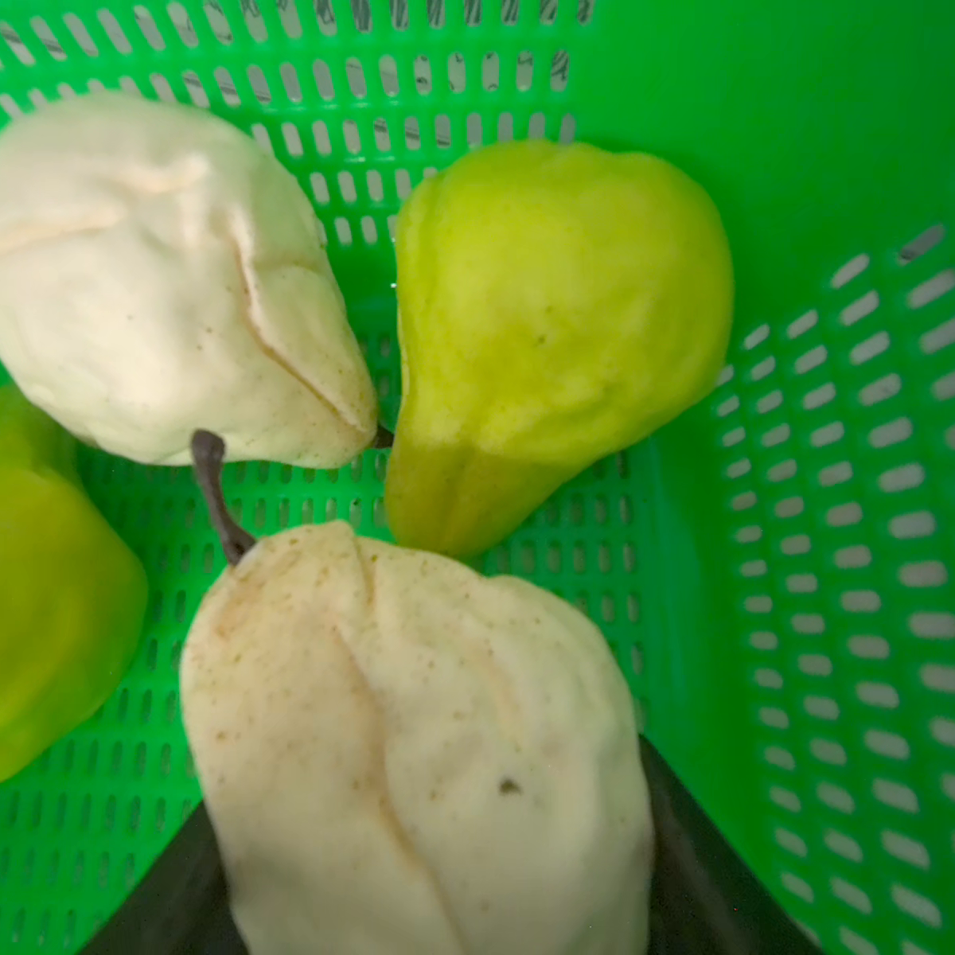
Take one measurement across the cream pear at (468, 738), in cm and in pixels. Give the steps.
True span ~ 5.8 cm
Endpoints: (188, 738), (637, 738)
Span in the image = 637 - 188 = 449 px
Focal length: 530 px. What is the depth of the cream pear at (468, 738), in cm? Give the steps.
Distance from the camera = focal length * true span / span in the image = 530 * 5.8 / 449 = 6.8 cm
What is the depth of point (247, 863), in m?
0.06
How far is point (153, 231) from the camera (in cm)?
8.8
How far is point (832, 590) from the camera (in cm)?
9.8
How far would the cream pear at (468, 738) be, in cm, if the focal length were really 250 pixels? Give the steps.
Distance from the camera = focal length * true span / span in the image = 250 * 5.8 / 449 = 3.2 cm
